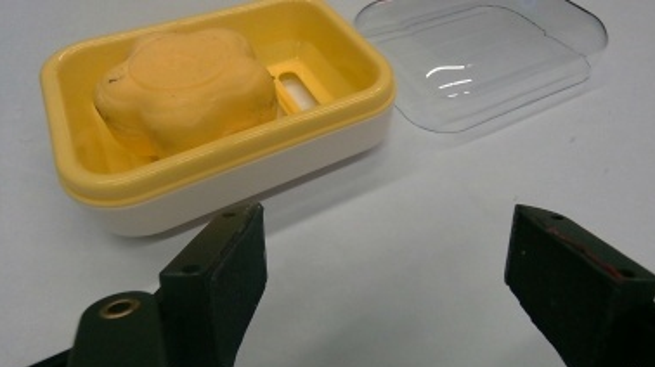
measured depth of the flower-shaped soap @ (x=188, y=92): 0.129 m
measured depth of the lid @ (x=484, y=56): 0.228 m
the flower-shaped soap @ (x=188, y=92) est. width: 0.057 m
true distance the lid @ (x=484, y=56) to the flower-shaped soap @ (x=188, y=92): 0.177 m
